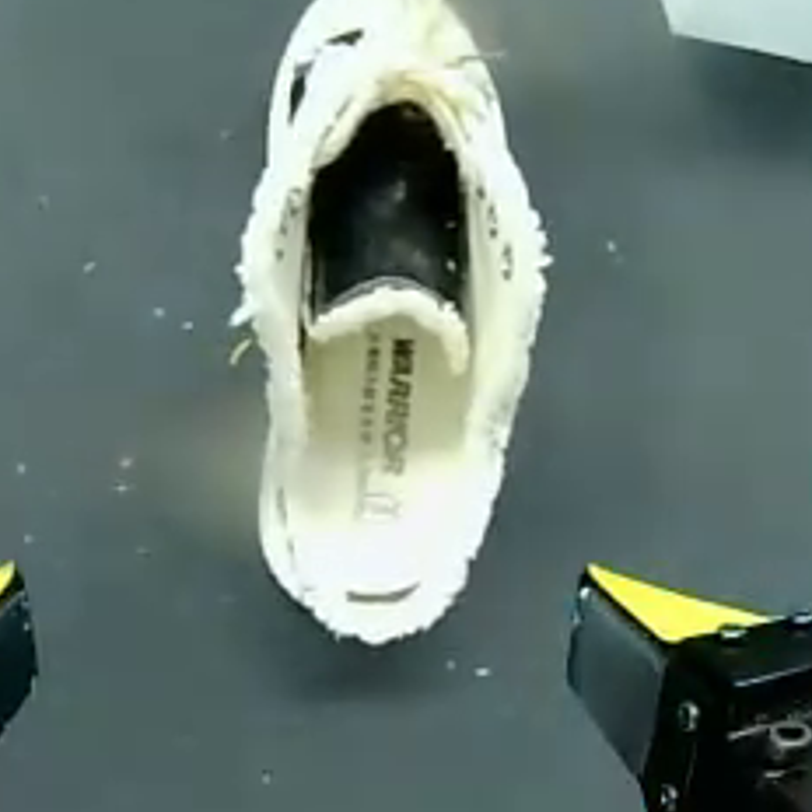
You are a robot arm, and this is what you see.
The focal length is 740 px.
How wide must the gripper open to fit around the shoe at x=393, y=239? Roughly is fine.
Looks like 9 cm.
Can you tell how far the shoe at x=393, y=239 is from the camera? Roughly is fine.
Roughly 23 cm from the viewpoint.
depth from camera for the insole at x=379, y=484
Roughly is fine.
Depth: 26 cm.
